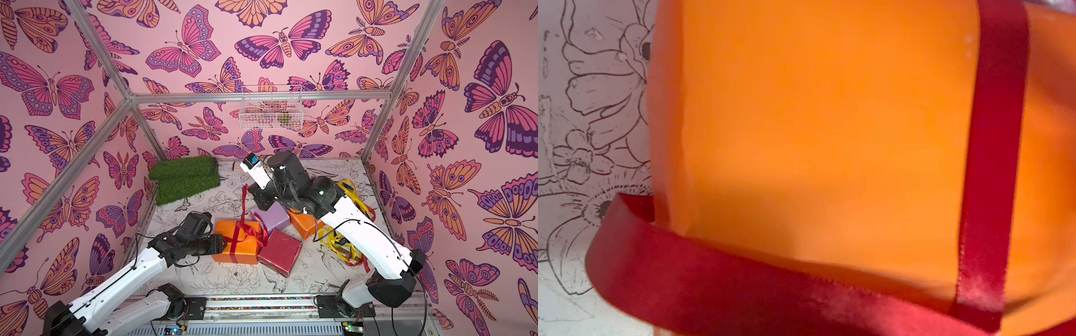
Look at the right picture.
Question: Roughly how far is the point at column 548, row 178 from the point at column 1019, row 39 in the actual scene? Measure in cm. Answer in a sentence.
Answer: The 3D distance between the point at column 548, row 178 and the point at column 1019, row 39 comes to 19.1 cm.

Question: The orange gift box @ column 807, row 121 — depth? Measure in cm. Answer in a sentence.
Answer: In this image, the depth of the orange gift box @ column 807, row 121 is roughly 8.0 cm.

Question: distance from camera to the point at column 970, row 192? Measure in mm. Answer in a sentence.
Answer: The distance from the camera to the point at column 970, row 192 is 100 mm.

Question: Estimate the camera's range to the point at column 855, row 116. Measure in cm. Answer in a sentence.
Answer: Along the camera's viewing axis, the point at column 855, row 116 is 8.5 cm out.

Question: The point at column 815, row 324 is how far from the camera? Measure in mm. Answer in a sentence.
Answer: The point at column 815, row 324 lies at roughly 81 mm from the camera.

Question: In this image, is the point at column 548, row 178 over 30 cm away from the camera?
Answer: no

